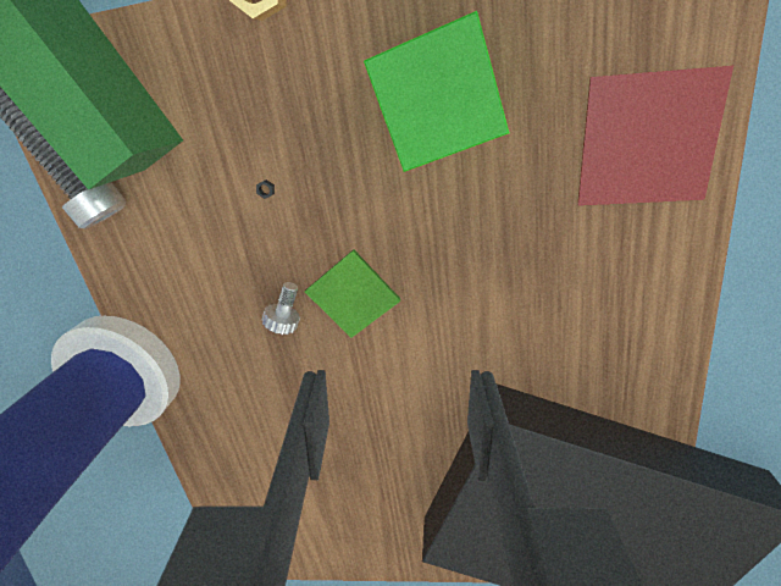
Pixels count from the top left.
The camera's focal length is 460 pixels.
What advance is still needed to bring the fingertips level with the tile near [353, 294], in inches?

Approximately 6.8 in

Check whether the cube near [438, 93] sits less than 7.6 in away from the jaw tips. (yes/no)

Yes

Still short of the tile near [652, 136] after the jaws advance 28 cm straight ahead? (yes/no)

No

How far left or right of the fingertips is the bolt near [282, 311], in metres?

Left by 0.075 m

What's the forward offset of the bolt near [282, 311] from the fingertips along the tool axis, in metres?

Approximately 0.165 m

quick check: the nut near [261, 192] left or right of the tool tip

Left

